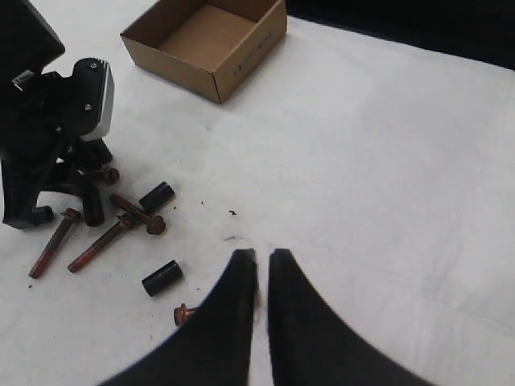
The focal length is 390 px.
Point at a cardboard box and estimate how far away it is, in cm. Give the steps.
Pixel: (250, 57)
Edges: (128, 51), (269, 51)
Apparent size = 269 − 128 = 141 px
True size ≈ 18.5 cm
Depth = focal length × true size / apparent size = 390 × 18.5 / 141 = 51.2 cm
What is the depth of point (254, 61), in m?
0.506
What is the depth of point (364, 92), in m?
0.475
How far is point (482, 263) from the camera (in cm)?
35.6
